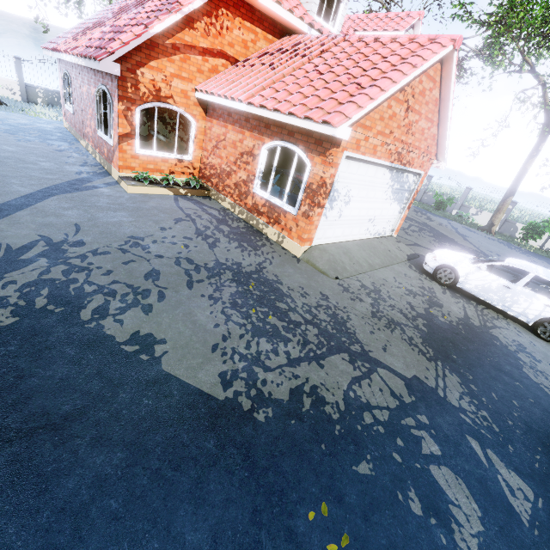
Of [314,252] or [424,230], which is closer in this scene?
[314,252]

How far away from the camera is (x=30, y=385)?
2967mm

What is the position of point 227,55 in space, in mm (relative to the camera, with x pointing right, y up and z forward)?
(-1633, 7517, 9414)

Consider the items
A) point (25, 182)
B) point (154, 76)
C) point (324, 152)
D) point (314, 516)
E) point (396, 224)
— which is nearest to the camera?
point (314, 516)

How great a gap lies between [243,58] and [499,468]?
1264cm

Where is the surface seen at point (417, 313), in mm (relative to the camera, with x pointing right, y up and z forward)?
(3453, -928, 6676)

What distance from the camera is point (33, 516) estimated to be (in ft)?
7.02

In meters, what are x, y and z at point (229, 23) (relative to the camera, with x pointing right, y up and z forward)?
(-1.50, 8.20, 8.97)

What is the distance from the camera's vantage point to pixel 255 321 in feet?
15.9

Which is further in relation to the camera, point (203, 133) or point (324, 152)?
point (203, 133)

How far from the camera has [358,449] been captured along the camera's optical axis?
3.29m

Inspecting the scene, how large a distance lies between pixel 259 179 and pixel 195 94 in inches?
160

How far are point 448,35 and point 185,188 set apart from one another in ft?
28.2

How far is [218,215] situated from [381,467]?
787cm

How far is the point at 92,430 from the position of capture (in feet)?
9.00

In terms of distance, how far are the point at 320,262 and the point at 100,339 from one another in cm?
533

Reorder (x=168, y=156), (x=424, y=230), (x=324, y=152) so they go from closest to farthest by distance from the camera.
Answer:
(x=324, y=152) → (x=168, y=156) → (x=424, y=230)

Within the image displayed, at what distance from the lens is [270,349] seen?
14.3 feet

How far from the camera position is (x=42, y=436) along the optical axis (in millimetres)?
2602

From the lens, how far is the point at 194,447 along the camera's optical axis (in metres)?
2.85

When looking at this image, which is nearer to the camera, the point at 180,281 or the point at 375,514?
the point at 375,514

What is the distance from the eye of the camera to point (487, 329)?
22.6 ft

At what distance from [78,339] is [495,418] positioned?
6.22m
